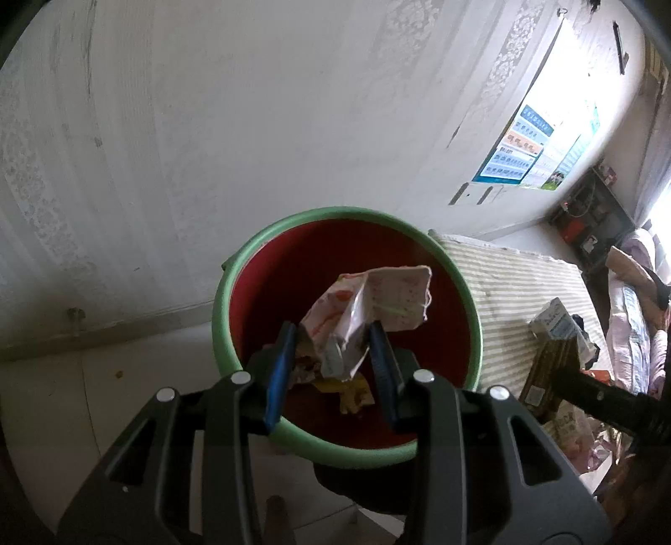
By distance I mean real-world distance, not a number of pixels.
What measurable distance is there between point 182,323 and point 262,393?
63.8 centimetres

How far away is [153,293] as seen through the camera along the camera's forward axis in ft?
1.467

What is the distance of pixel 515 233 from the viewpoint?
4.524ft

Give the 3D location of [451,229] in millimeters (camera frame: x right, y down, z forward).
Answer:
(415, -122, 847)

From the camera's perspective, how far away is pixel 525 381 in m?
0.233

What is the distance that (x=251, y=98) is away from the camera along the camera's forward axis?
0.250 metres

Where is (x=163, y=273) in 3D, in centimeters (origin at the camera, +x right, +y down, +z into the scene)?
(-32.7, 1.9, 41.9)

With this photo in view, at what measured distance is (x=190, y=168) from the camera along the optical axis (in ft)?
0.949

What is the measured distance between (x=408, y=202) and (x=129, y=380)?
847mm

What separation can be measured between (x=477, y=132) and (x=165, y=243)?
2.179ft

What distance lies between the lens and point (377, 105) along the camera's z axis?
32.8cm

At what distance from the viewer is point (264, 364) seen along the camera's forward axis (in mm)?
88

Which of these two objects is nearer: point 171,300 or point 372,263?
point 372,263

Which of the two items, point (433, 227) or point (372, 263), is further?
point (433, 227)

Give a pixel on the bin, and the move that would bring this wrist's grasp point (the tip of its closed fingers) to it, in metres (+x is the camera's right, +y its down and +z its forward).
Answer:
(235, 268), offset (-0.080, -0.031, 0.069)

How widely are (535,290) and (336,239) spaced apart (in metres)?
0.352

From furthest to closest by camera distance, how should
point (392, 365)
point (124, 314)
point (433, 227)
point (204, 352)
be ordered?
point (433, 227) → point (204, 352) → point (124, 314) → point (392, 365)

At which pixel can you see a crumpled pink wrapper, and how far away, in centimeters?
(373, 306), 11.5 centimeters

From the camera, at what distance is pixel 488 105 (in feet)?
1.292
